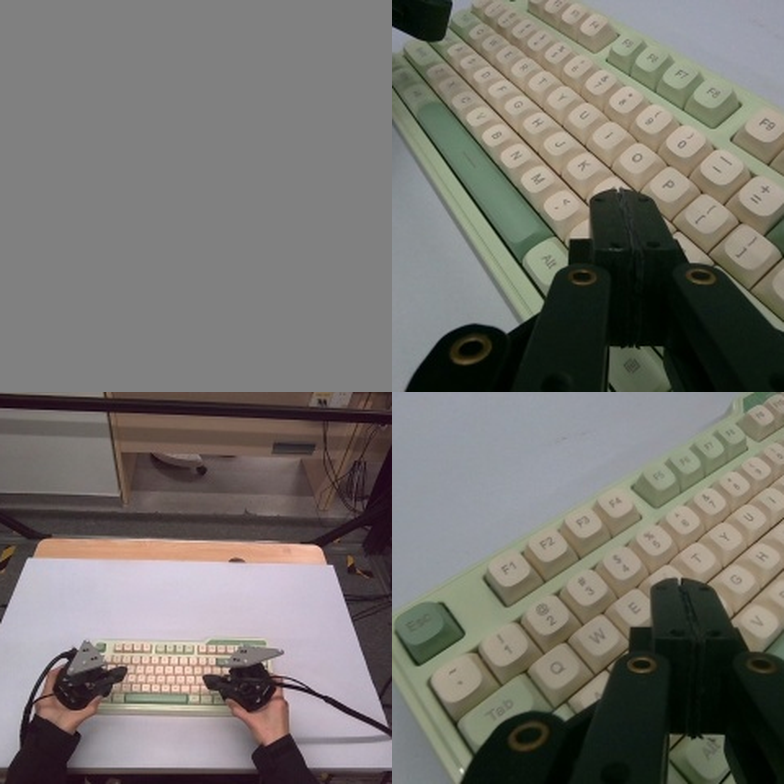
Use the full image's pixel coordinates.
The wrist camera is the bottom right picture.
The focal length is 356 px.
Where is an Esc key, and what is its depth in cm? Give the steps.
Position in the image: (425, 631)
Edge pixels: (413, 608), (441, 650)
Size in the image = √((441 − 413)² + (650 − 608)²) = 50 px
Physical size ≈ 1.9 cm
Distance from the camera = focal length × physical size ÷ size in the image = 356 × 1.9 ÷ 50 = 13.5 cm
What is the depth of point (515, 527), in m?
0.209
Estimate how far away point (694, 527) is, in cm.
16.6
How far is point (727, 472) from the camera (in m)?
0.196
